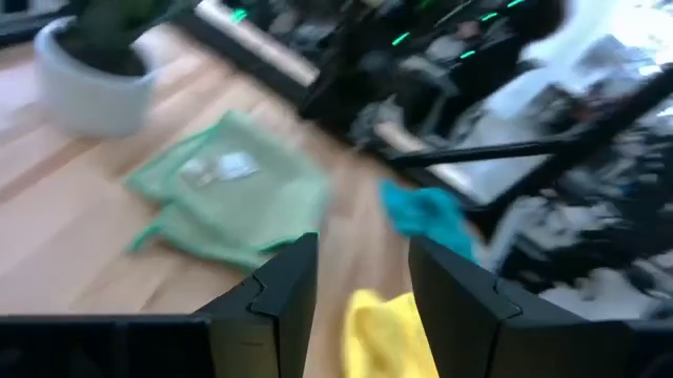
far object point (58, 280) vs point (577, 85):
point (577, 85)
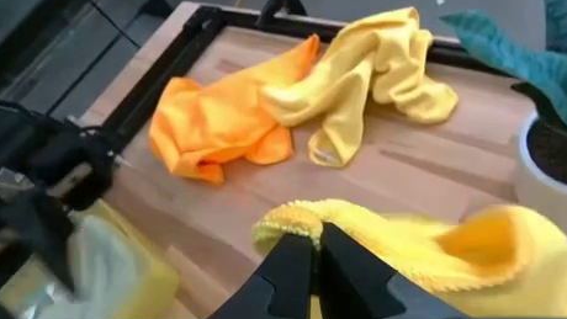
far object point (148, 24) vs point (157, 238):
point (148, 24)
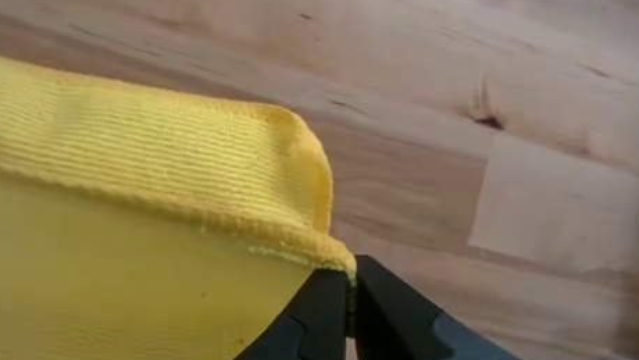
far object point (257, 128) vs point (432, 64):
point (432, 64)
